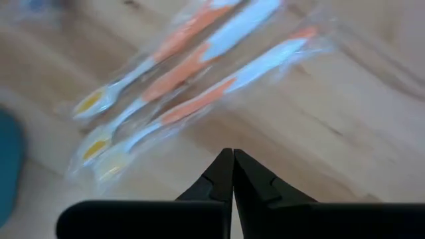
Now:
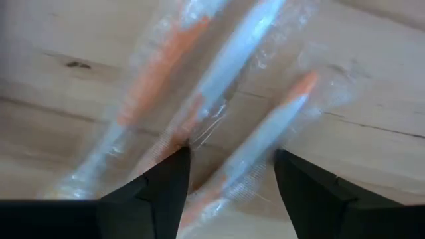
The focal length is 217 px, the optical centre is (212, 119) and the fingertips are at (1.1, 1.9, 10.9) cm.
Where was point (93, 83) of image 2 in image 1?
[137, 18]
